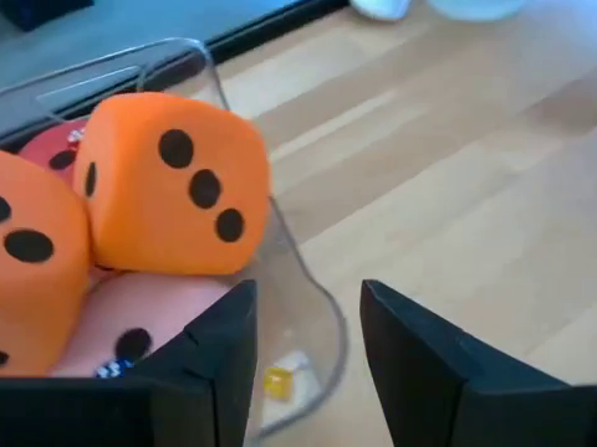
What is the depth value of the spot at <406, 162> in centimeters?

34.1

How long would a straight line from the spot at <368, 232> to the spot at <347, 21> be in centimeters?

30.0

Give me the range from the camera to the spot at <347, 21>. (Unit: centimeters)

47.5

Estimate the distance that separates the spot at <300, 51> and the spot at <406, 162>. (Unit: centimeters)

18.7

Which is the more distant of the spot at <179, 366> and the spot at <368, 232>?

spot at <368, 232>

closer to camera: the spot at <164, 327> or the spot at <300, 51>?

spot at <164, 327>

